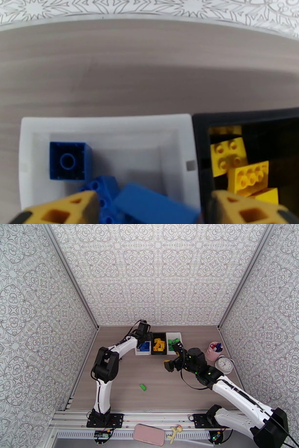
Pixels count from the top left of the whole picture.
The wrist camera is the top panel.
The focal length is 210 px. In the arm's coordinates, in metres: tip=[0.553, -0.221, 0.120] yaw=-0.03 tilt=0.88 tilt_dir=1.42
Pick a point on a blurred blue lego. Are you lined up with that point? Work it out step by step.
Blurred blue lego: pixel (155, 216)
Going straight down, the gripper lands at: (152, 202)
Error right in the image: about 0.002 m
Error up in the image: about -0.008 m
Image right, in the arm's axes = (cos(yaw), sin(yaw)) = (cos(-0.03), sin(-0.03)) = (1.000, -0.030)
Image up, in the arm's axes = (-sin(yaw), cos(yaw)) = (0.030, 1.000)
Move = error right * image right + error up * image up = 0.002 * (1.000, -0.030) + (-0.008) * (0.030, 1.000) = (0.002, -0.008) m
Target = tip + move = (0.553, -0.221) + (0.002, -0.008) = (0.555, -0.229) m
Length of the move = sqrt(0.002^2 + (-0.008)^2) = 0.008 m
Lined up (within 0.02 m)? 0.008 < 0.02, so yes
